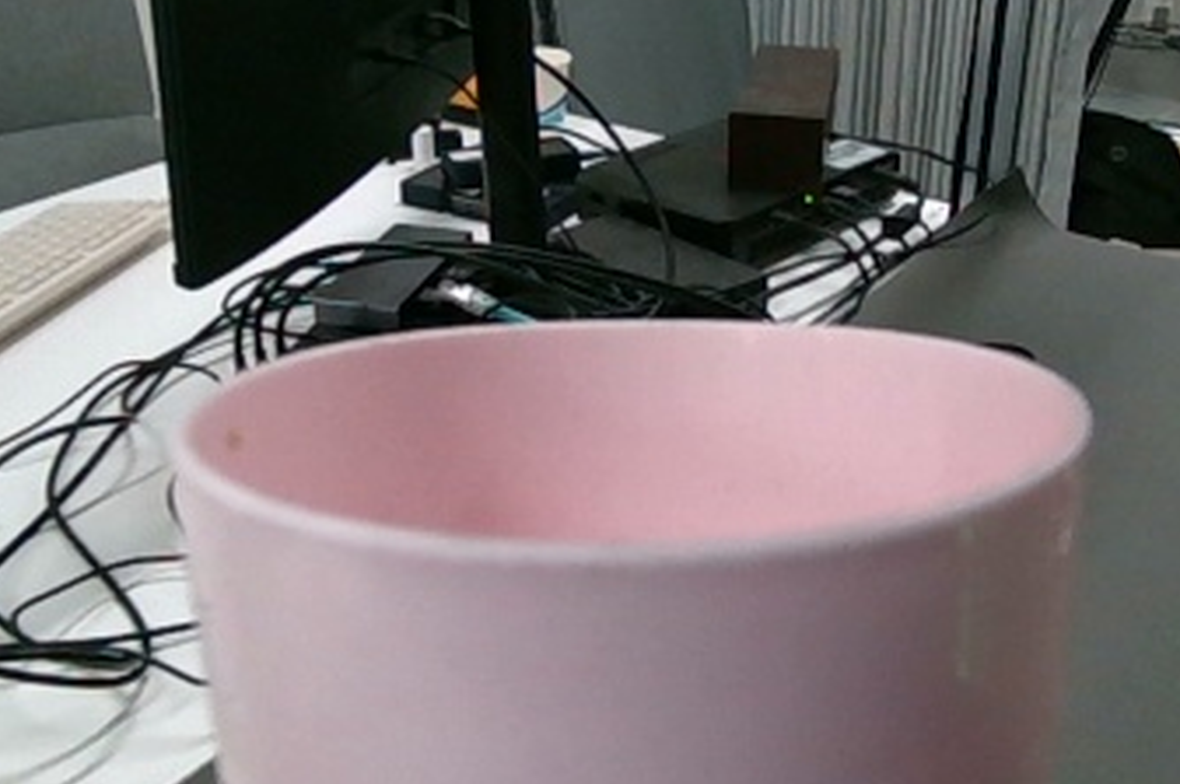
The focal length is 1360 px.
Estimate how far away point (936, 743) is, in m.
0.089
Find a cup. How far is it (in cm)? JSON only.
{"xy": [639, 701], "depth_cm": 8.0}
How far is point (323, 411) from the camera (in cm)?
12.2
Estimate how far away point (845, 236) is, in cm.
116.0
